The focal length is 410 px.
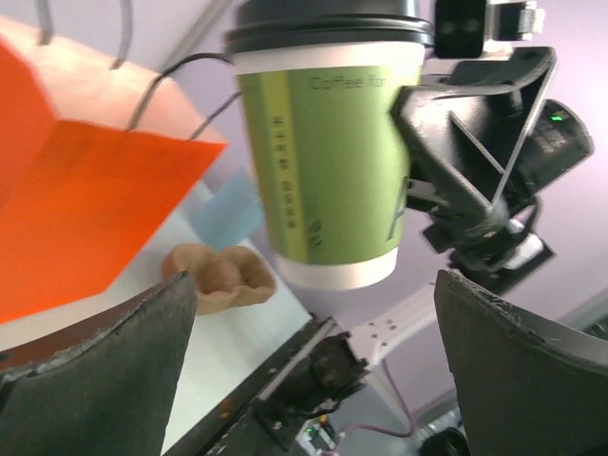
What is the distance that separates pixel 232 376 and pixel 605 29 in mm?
884

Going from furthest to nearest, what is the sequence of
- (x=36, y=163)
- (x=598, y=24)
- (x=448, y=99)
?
(x=598, y=24) → (x=36, y=163) → (x=448, y=99)

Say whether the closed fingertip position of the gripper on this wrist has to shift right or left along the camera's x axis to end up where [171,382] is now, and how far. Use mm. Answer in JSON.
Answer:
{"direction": "left", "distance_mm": 44}

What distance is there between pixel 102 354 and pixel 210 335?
1.893 ft

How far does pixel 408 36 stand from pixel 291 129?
58mm

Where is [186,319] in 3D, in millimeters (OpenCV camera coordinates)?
(-40, 31, 141)

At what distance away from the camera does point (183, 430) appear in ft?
1.61

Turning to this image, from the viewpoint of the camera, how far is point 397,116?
160mm

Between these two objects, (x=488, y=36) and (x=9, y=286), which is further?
(x=9, y=286)

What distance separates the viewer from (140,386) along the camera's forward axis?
10.4 cm

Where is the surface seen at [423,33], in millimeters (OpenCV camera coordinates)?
(49, -79, 164)

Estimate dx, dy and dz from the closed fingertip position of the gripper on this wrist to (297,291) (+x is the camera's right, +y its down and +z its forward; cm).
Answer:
(-1.8, 13.6, 84.6)

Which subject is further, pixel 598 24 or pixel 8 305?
pixel 598 24

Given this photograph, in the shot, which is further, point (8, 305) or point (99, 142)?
point (8, 305)

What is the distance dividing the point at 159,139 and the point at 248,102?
20.7cm

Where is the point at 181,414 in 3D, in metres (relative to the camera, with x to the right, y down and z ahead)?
(-0.151, 0.231, 0.507)

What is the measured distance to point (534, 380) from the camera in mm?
79

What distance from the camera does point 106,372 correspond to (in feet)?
0.29

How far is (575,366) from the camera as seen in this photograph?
6.6 cm

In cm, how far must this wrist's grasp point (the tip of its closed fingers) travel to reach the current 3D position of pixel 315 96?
6.8

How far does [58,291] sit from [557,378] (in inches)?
19.48

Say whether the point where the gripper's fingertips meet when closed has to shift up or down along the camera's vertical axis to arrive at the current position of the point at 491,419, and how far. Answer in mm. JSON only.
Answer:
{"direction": "down", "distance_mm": 29}

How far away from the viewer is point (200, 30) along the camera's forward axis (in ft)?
3.23

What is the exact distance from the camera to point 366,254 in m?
0.18

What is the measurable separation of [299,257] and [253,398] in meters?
0.50

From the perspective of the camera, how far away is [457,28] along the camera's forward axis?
27.0 cm

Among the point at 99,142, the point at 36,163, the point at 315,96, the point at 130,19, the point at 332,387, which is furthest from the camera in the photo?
the point at 130,19
